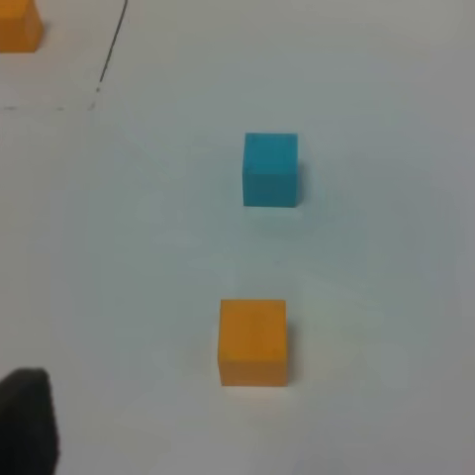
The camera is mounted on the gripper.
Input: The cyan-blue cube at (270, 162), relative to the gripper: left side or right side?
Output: right
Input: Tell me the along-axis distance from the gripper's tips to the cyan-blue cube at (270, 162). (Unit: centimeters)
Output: approximately 28.0 cm
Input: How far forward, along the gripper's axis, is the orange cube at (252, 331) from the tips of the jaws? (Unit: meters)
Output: approximately 0.179 m
